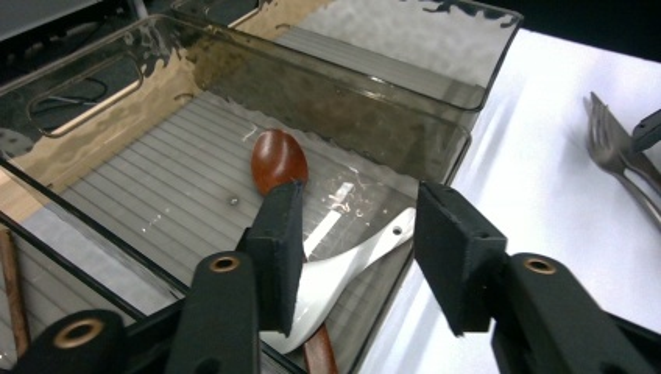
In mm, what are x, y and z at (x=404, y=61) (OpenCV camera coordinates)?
(83, -136, 368)

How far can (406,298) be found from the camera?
0.21 meters

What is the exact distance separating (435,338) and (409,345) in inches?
0.64

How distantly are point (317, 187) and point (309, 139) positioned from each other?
0.05 meters

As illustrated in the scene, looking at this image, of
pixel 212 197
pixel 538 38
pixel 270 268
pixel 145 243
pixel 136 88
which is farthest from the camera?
pixel 538 38

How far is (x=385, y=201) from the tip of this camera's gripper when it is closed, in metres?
0.14

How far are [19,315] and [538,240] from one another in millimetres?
324

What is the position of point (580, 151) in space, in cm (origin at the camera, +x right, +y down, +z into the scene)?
(22.0, -3.0, 29.2)

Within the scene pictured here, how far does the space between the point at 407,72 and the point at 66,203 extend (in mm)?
315

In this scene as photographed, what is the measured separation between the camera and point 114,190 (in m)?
0.25

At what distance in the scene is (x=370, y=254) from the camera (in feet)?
0.71

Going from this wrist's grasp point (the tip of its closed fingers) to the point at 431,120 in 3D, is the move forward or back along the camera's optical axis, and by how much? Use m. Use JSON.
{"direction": "forward", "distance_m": 0.093}

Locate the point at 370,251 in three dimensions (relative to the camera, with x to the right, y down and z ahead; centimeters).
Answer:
(2.7, 4.2, 21.8)

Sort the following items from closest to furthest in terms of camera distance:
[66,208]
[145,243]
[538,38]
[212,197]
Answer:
1. [66,208]
2. [145,243]
3. [212,197]
4. [538,38]

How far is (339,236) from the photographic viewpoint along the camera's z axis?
0.23 meters

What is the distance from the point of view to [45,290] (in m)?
0.20

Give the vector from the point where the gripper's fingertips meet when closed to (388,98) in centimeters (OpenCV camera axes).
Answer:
(2.7, -6.1, 9.8)

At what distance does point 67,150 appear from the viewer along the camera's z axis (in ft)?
0.82

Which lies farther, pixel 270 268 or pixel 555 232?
pixel 555 232

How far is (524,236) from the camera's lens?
0.785 ft

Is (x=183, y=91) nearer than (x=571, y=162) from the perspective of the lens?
No

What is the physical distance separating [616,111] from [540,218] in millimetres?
176

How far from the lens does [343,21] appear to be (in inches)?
14.72

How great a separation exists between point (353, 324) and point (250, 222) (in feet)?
0.32

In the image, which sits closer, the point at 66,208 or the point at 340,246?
the point at 66,208

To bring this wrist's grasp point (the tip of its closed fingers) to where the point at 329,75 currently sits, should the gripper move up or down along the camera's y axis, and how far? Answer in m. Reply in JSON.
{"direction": "up", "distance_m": 0.080}

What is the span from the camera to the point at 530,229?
0.24 m
